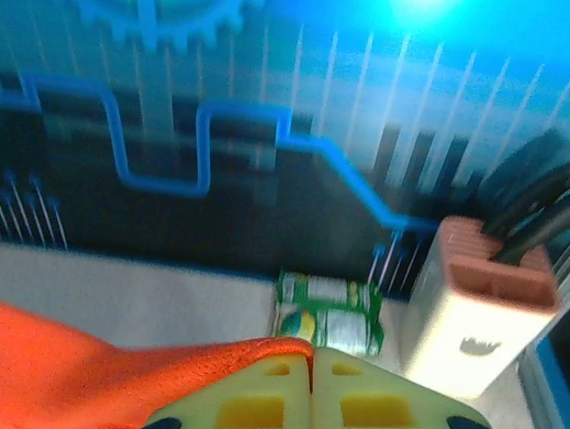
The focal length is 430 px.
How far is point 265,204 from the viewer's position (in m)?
0.62

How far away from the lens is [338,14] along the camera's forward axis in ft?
1.45

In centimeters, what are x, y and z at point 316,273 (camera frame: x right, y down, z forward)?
(5.2, 9.5, 69.4)

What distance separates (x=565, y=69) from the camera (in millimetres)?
442

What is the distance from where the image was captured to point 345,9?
438mm

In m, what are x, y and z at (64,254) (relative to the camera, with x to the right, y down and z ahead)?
(-0.351, 0.064, 0.700)

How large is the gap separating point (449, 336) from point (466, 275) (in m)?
0.08

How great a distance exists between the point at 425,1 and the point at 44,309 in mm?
629

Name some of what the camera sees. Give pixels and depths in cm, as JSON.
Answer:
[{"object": "green packet", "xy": [326, 311], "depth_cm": 62.9}, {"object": "knife block", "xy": [480, 317], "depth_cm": 46.1}]

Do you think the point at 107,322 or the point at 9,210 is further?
the point at 9,210

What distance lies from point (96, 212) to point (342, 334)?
1.349ft

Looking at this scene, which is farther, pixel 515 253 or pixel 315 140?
pixel 315 140

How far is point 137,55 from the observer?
50.1 centimetres

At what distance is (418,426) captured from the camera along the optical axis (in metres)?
0.06

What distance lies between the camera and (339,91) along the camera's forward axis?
1.629 ft

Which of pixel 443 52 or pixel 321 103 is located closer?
pixel 443 52

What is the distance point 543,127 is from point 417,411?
20.77 inches

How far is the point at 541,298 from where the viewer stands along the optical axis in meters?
0.46
